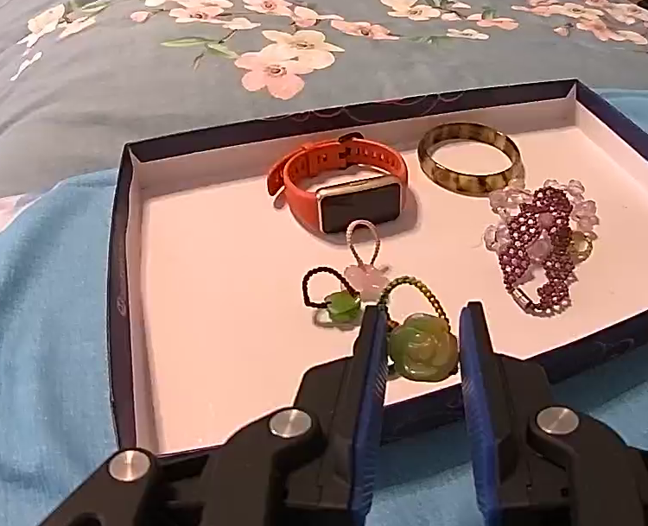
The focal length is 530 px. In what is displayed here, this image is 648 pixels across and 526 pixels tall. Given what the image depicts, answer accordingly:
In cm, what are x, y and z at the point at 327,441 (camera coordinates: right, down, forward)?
(0.0, 2.9, 8.5)

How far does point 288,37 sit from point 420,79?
166mm

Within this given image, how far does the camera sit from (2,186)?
0.410m

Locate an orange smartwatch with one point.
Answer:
[341,182]

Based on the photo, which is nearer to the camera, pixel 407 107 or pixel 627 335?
pixel 627 335

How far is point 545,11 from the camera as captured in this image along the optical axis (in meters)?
0.771

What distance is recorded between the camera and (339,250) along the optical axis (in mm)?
259

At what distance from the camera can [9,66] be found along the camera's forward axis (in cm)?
64.0

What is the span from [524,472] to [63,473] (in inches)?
6.88

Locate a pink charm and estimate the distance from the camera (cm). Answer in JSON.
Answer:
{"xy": [365, 277], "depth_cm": 23.8}

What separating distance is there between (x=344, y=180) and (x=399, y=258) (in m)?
0.068

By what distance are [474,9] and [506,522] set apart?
0.862 metres

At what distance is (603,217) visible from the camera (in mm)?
267

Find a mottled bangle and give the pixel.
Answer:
(468,158)

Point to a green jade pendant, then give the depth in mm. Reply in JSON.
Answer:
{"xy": [423, 351], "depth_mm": 123}

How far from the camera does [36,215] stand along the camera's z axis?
0.274 metres

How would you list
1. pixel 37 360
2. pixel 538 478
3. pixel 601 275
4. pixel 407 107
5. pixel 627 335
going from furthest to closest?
1. pixel 407 107
2. pixel 601 275
3. pixel 37 360
4. pixel 627 335
5. pixel 538 478

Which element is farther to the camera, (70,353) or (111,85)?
(111,85)

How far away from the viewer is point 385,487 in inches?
6.93

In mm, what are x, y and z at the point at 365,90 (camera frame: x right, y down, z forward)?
(38, -170, 505)

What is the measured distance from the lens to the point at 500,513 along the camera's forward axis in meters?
0.069
